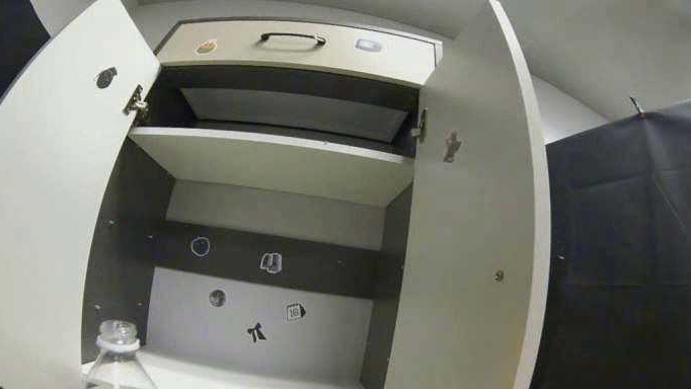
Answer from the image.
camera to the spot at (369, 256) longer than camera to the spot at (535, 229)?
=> yes
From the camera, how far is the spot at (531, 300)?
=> approximately 16 cm
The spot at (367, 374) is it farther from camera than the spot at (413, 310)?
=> yes
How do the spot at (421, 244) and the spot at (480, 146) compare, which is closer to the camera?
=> the spot at (480, 146)
